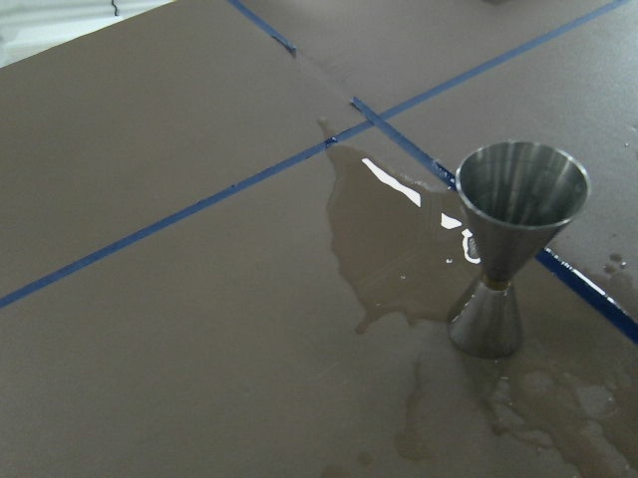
* **the point at [52, 280] depth (from camera):** 34.6 cm.
* **dist the point at [357, 310] to the point at [75, 250]:** 23.1 cm.
* **the point at [134, 407]-the point at [456, 118] closer to camera:** The point at [134, 407].
* **distance camera to the point at [22, 461]:** 25.7 cm.
* **depth reading for the point at [585, 130]:** 35.9 cm.
* **point-to-point distance the point at [22, 461]–the point at [585, 130]:** 44.0 cm.
* **the point at [75, 250] observed depth:** 36.3 cm.
* **the point at [357, 310] distance from lens:** 28.6 cm.
